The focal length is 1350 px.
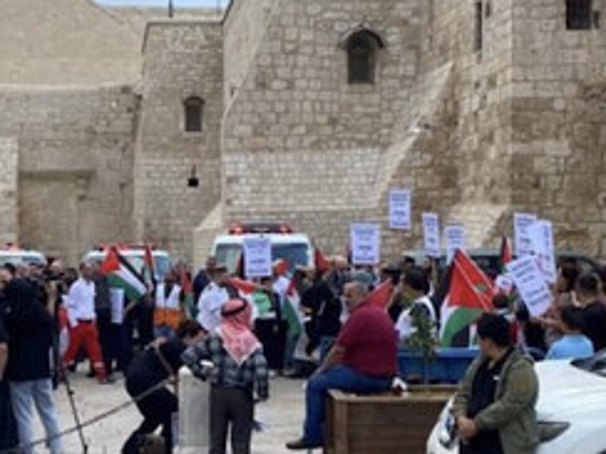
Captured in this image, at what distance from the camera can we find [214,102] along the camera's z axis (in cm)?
4428

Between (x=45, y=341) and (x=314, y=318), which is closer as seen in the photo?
(x=45, y=341)

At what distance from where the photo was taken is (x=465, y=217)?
88.4ft

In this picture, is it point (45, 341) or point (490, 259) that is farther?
point (490, 259)

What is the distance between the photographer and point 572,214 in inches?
977

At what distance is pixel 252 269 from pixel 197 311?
6.22 feet

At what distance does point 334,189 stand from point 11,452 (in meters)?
22.3

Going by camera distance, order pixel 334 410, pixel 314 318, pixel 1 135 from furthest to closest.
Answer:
1. pixel 1 135
2. pixel 314 318
3. pixel 334 410

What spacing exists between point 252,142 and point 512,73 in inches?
358

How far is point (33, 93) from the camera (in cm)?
5063

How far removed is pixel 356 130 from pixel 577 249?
30.1 ft

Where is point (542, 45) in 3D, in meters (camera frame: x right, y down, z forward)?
(4.28, -3.25, 24.85)

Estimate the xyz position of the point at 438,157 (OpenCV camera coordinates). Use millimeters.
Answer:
(2836, -1460, 28945)

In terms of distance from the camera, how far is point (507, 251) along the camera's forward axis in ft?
66.9

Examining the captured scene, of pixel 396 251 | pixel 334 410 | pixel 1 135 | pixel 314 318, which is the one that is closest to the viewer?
pixel 334 410

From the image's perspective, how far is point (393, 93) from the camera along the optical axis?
3233cm

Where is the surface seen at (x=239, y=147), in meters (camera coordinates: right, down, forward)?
(-1.54, -1.91, 32.51)

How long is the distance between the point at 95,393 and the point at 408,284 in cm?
722

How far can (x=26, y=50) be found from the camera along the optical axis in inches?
2443

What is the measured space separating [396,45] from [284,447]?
21.6 metres

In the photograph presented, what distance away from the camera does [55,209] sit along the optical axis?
50326 mm

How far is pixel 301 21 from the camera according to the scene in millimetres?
32276
